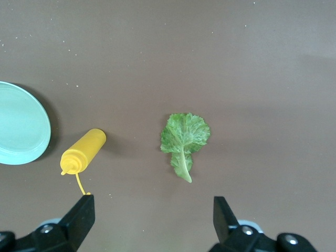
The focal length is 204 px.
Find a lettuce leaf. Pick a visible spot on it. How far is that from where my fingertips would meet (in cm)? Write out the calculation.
Where the fingertips would meet: at (155, 200), depth ≈ 16.4 cm
Lettuce leaf: at (183, 136), depth ≈ 48.5 cm
Forward = object depth − fingertip depth = 48.5 − 16.4 = 32.1 cm
Right of the fingertips ≈ 4.6 cm
Down from the fingertips ≈ -3.6 cm
Distance = √(forward² + right² + down²) = √(32.1² + 4.6² + (-3.6)²) = 32.6 cm
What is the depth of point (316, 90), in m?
0.48
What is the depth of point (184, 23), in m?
0.43
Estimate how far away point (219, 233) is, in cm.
13.1
